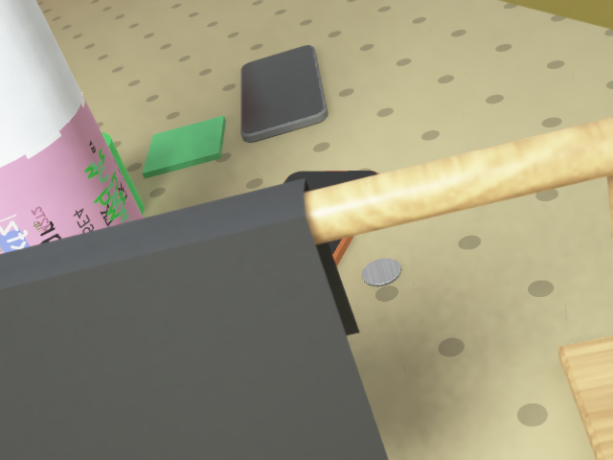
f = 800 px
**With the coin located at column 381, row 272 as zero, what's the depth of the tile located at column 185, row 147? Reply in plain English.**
The depth of the tile located at column 185, row 147 exceeds that of the coin located at column 381, row 272 by 19.0 cm.

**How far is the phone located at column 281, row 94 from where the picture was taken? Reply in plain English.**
In this image, the depth of the phone located at column 281, row 94 is roughly 65.9 cm.

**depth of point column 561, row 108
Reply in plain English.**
From where the picture was taken, point column 561, row 108 is about 53.6 cm away.

